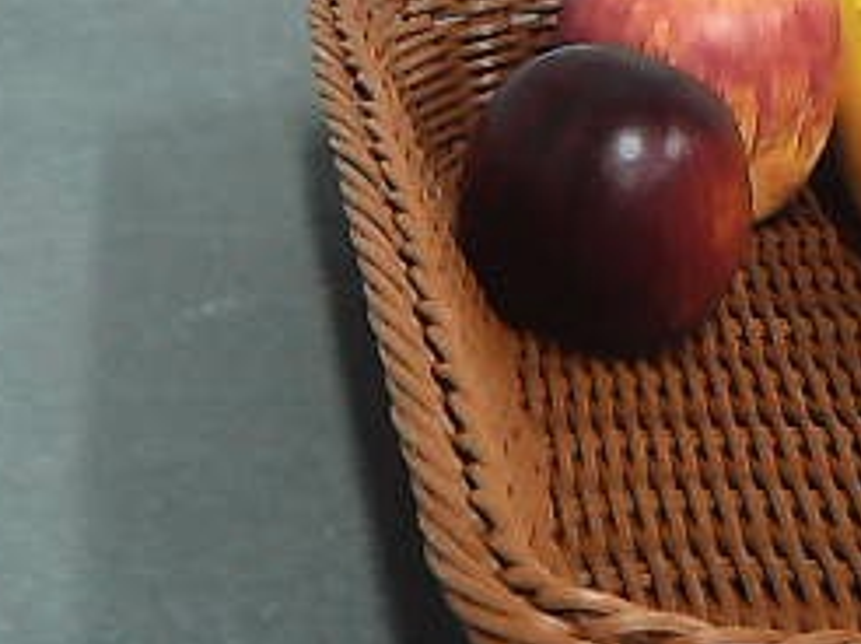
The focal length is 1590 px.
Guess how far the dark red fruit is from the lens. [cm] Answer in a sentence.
From where the picture was taken, the dark red fruit is about 33.0cm away.
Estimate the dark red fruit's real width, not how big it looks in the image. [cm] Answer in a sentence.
A gripper closing on the dark red fruit needs an opening of about 6.0cm.
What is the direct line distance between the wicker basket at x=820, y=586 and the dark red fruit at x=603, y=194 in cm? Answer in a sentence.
From the wicker basket at x=820, y=586 to the dark red fruit at x=603, y=194 it is 9.0cm.
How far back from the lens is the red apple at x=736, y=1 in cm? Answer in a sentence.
Measured from the camera, the red apple at x=736, y=1 is 36.5cm away.
